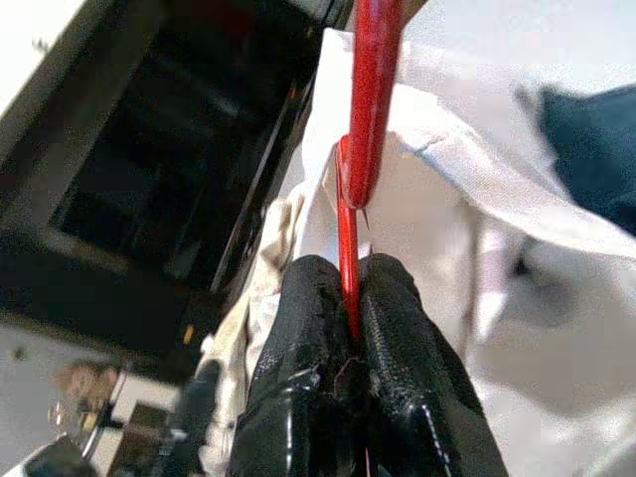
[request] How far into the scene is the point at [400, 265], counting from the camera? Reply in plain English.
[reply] Looks like 8.7 cm.
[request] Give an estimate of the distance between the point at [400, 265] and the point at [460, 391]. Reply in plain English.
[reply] Just about 3.2 cm.
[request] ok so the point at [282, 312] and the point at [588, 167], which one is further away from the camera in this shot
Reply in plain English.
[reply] The point at [588, 167], by depth.
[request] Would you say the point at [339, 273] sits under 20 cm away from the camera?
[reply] Yes
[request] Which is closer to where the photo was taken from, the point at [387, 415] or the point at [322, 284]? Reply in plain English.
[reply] The point at [387, 415] is nearer the lens.
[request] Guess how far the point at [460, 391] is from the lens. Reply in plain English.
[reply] I'd say 6.1 cm.
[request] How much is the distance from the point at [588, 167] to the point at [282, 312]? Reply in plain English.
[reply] Approximately 24.3 cm.
